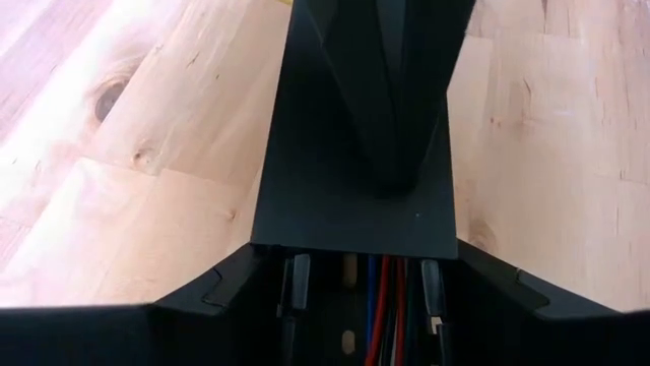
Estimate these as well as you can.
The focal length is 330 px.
Is the spot at (34, 267) more in the foreground than the spot at (401, 172)? (yes/no)
No.
Tell me the depth offset from the spot at (408, 67) to the spot at (217, 230). (Unit: centimetres) Round it. Reply in plain English.
The depth gap between the spot at (408, 67) and the farther spot at (217, 230) is 7 centimetres.
Find the depth of the spot at (543, 267). (Unit: centimetres) Round it. Reply in plain English.
The depth of the spot at (543, 267) is 12 centimetres.
